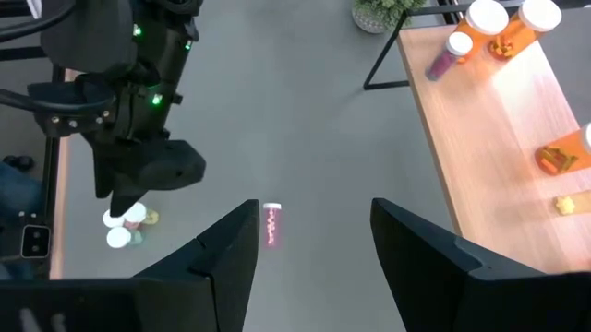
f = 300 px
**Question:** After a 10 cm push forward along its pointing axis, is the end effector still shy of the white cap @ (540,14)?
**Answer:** Yep

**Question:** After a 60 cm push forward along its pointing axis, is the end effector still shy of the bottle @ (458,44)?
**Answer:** Nope

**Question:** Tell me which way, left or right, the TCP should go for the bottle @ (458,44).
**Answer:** Right

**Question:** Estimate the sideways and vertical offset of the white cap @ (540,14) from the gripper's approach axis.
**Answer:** Right by 0.271 m and up by 0.097 m

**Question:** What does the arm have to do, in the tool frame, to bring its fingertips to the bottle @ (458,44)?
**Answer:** Right by 0.175 m, up by 0.065 m and forward by 0.266 m

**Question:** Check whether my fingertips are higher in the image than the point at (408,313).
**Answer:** Yep

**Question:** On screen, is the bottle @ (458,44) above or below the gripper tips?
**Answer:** Above

